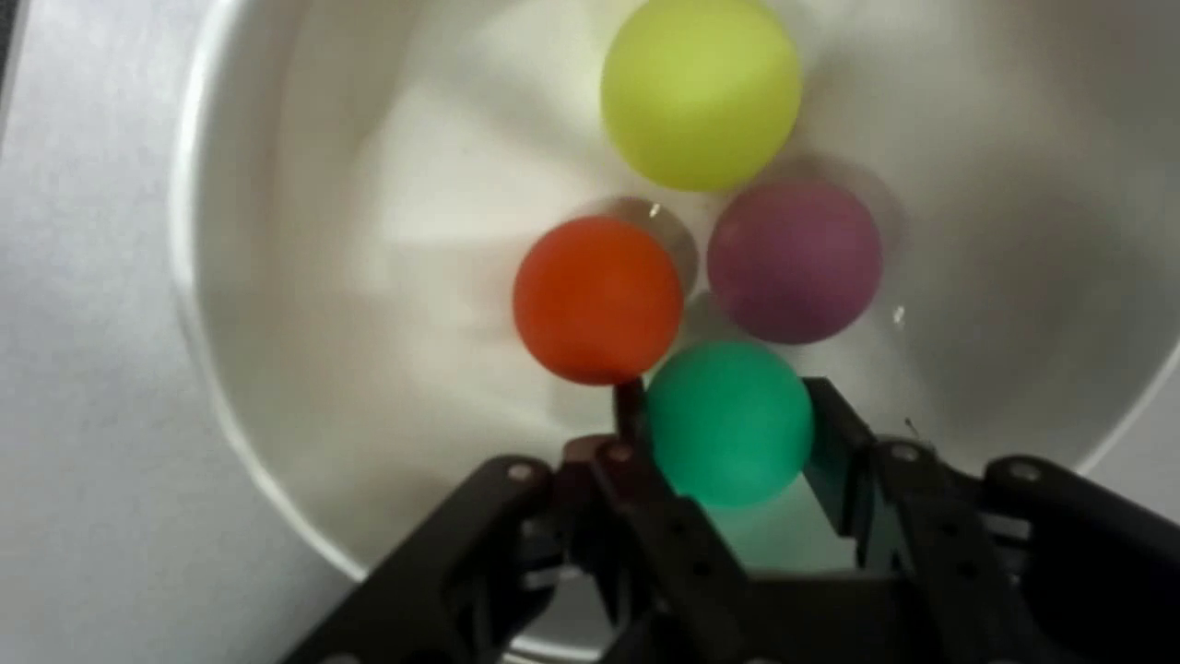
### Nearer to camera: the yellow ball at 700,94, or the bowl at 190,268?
The bowl.

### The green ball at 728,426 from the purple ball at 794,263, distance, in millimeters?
37 mm.

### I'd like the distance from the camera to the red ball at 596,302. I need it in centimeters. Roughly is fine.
14 cm.

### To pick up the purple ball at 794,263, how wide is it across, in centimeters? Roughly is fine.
4 cm.

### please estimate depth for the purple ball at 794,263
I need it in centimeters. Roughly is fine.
14 cm.

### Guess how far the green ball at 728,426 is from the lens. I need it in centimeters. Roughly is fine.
14 cm.

